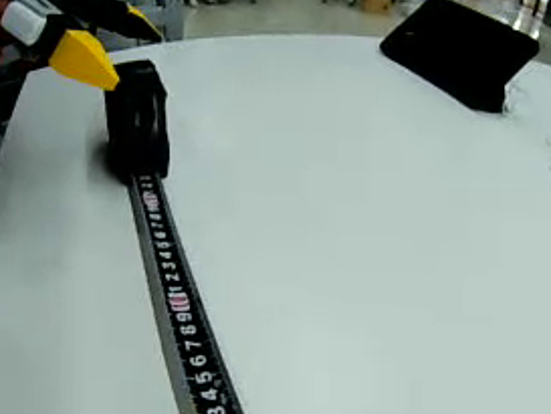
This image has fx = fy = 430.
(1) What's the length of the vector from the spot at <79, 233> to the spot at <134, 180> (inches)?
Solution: 2.4 inches
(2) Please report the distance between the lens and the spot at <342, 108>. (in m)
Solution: About 0.448 meters from the camera.
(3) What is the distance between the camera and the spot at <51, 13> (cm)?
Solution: The depth is 24.0 centimeters.
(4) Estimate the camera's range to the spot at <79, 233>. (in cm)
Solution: Its depth is about 27.5 centimeters.
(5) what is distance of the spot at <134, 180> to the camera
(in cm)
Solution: 31.3 centimeters.
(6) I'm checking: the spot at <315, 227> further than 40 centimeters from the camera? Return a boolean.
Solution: false
